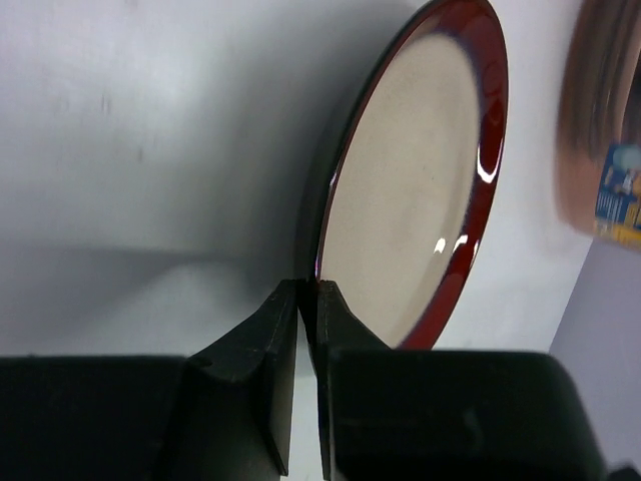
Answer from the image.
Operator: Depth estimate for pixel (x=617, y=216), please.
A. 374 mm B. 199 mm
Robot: A.
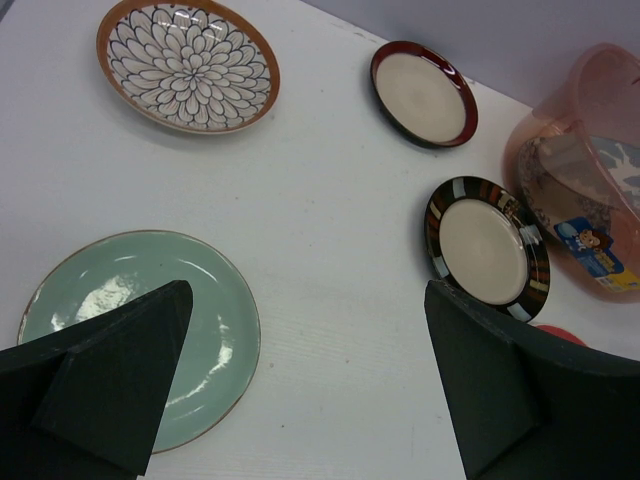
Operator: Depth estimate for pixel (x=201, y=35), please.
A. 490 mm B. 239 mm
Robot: A.
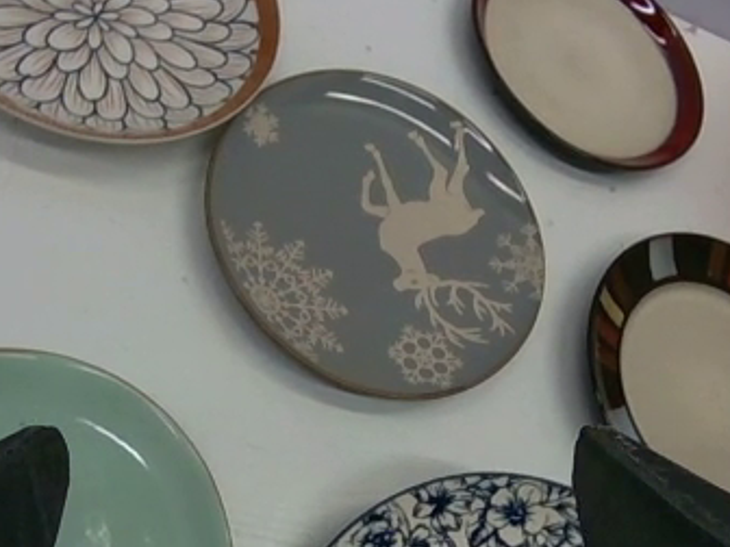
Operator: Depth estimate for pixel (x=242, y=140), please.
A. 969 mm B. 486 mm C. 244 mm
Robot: B.
